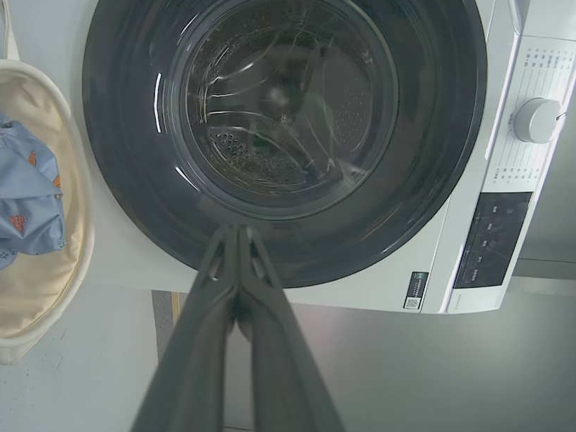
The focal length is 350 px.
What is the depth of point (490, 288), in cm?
52.0
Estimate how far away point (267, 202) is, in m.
0.490
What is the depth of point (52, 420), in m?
0.789
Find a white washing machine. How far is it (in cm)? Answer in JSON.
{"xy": [318, 95], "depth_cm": 46.3}
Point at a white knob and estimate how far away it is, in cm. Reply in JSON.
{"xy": [537, 122], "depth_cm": 40.6}
